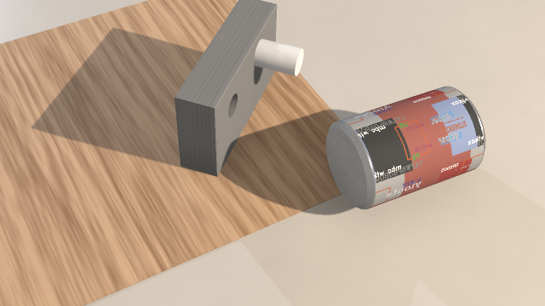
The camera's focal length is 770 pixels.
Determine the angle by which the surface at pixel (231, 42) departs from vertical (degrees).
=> 90
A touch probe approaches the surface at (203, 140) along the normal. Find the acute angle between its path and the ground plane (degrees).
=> 0
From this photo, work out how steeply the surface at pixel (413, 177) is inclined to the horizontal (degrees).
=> 79
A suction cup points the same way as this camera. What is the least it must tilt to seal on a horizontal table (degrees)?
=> 43
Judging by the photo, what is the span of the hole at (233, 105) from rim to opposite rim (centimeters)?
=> 2.1
